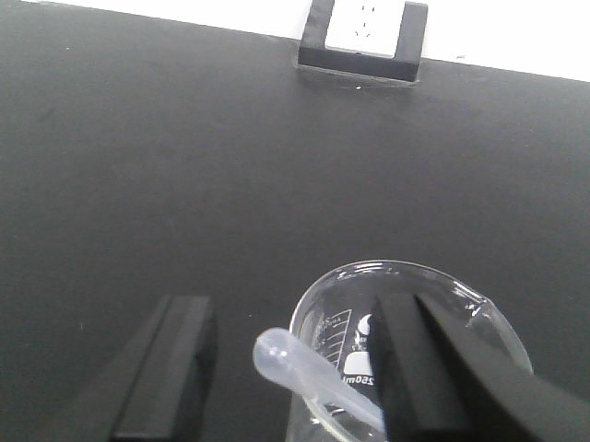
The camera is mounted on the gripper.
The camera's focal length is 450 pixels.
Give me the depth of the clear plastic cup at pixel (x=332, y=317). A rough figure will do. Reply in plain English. I'd say 17 centimeters.
